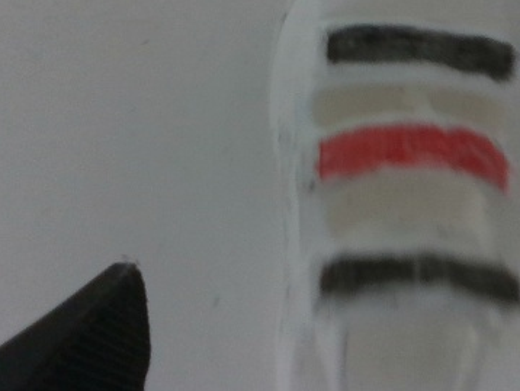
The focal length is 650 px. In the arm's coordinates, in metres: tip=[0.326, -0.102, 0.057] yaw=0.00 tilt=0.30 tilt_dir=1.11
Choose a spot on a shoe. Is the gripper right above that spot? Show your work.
Shoe: pixel (414, 154)
Where the gripper would land: (327, 292)
Error right in the picture ≈ 0.019 m
Error up in the picture ≈ 0.028 m
Picture right, in the arm's axes = (cos(yaw), sin(yaw)) = (cos(0.00), sin(0.00)) = (1.000, 0.000)
Picture up, in the arm's axes = (-sin(yaw), cos(yaw)) = (0.000, 1.000)
Move = error right · picture right + error up · picture up = 0.019 · (1.000, 0.000) + 0.028 · (0.000, 1.000) = (0.019, 0.028) m
New position = tip + move = (0.326, -0.102) + (0.019, 0.028) = (0.345, -0.074) m
Distance to move = √(0.019² + 0.028²) = 0.034 m
Lined up (within 0.02 m)? 0.034 ≥ 0.02, so no
